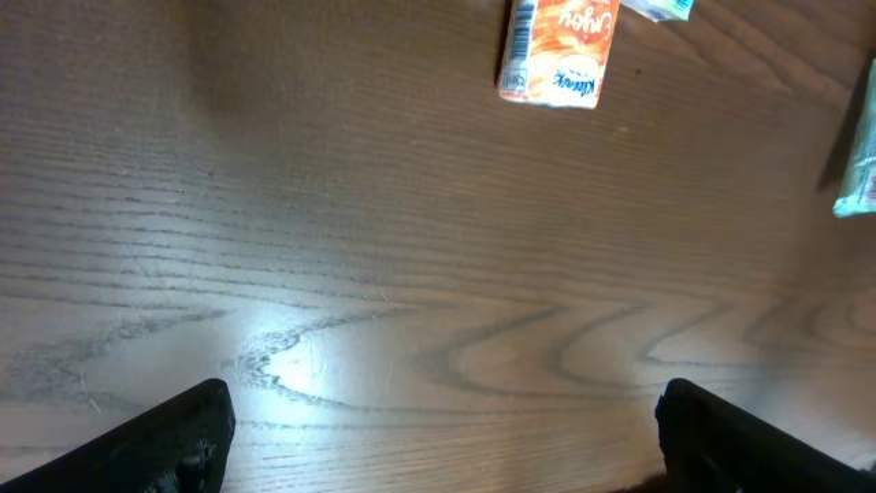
The lateral move that lines the hand up with the orange box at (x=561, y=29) is 6.1 cm right.
Relative to the camera, the orange box sits at a depth of 22.0 cm.
In the wrist camera image, the vertical offset of the orange box from the gripper's pointing line is 7.3 cm up.
